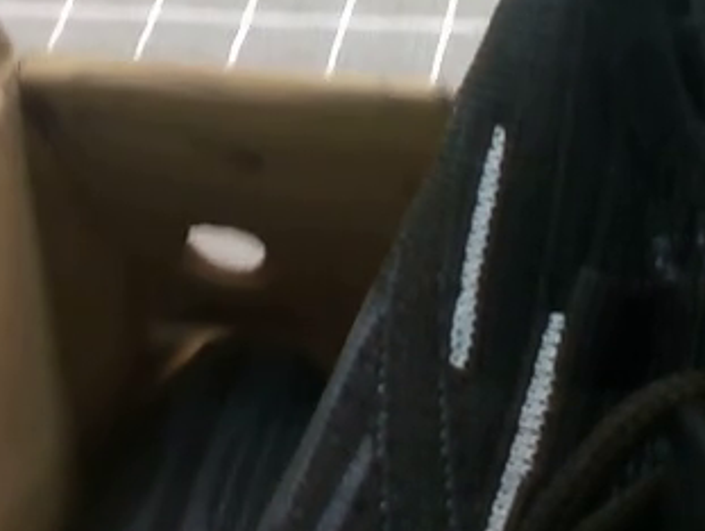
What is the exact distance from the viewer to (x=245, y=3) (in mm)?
532

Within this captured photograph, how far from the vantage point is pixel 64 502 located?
1.271 ft

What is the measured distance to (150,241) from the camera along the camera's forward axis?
0.398 metres

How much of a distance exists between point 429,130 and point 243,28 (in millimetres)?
220

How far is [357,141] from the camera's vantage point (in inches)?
13.12

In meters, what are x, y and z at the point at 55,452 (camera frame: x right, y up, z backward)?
(-0.082, -0.052, -0.379)

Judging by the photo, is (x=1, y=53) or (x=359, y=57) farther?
(x=359, y=57)

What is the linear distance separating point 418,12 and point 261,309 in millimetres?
150

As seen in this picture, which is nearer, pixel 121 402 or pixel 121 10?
pixel 121 402

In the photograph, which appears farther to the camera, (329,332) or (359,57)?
(359,57)

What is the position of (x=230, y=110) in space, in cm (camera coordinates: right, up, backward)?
(-3.0, 3.8, -33.6)

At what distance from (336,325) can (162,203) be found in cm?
6.9

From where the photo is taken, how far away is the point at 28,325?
1.180 ft

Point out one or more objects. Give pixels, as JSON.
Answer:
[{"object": "shoe", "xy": [629, 212]}]

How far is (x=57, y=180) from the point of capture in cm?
36.7

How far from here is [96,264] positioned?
38.8 centimetres

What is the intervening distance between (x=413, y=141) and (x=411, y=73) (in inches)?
6.76

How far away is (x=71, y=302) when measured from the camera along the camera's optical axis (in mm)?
378
